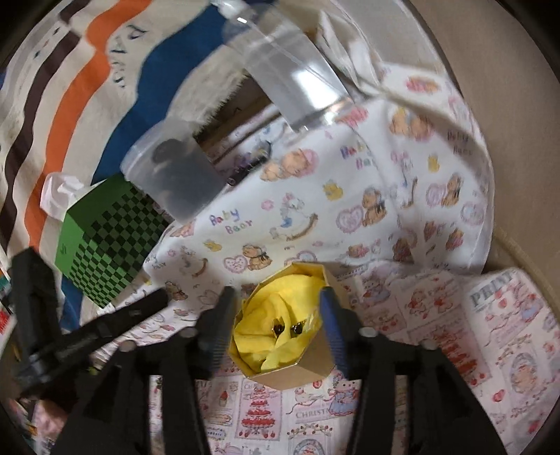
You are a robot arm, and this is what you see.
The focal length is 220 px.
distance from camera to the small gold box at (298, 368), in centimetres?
Somewhere near 13.1 centimetres.
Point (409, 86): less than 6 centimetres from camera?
no
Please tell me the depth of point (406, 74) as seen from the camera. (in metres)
The camera is 0.127 metres from point (406, 74).
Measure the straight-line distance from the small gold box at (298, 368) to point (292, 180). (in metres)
Around 0.144 metres, point to point.
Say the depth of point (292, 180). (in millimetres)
I'd say 170 millimetres.
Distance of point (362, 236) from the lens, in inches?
The camera is 7.9 inches from point (362, 236).
